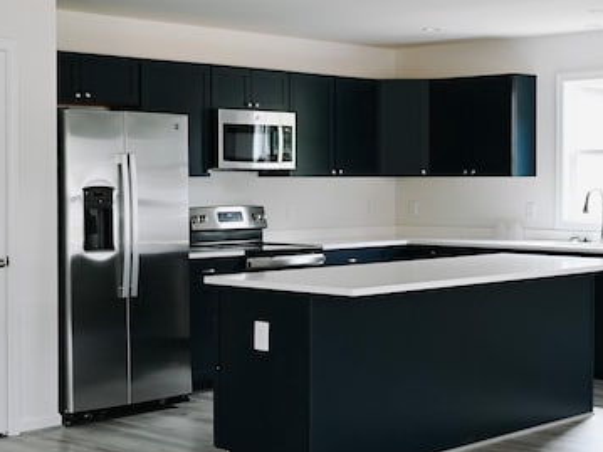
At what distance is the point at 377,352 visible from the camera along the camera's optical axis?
17.2ft

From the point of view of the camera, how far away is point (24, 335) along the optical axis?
20.4 feet

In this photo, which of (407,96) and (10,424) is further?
(407,96)

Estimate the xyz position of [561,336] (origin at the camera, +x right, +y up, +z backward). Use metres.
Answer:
(1.47, -0.63, -6.39)

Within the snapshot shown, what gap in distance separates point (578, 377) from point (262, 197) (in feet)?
9.50

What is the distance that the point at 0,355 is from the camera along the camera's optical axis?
6115 mm

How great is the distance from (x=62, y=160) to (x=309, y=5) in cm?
183

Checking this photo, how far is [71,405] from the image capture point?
6.38m

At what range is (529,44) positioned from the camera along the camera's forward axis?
8.63 metres

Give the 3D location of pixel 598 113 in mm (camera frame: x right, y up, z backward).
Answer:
(2215, 838, -8384)

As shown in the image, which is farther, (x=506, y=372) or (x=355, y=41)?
(x=355, y=41)

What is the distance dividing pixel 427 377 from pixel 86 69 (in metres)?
2.91

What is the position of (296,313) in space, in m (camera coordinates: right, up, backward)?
(-0.02, -0.38, -4.99)

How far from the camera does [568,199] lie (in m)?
8.46

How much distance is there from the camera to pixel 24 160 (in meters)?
6.21

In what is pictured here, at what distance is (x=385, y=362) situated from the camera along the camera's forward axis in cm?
529

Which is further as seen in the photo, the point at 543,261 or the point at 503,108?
the point at 503,108

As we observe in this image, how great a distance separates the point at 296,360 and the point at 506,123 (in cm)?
399

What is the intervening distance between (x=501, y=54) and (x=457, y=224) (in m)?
1.41

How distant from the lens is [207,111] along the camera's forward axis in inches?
301

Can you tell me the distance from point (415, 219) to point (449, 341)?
3.93 meters
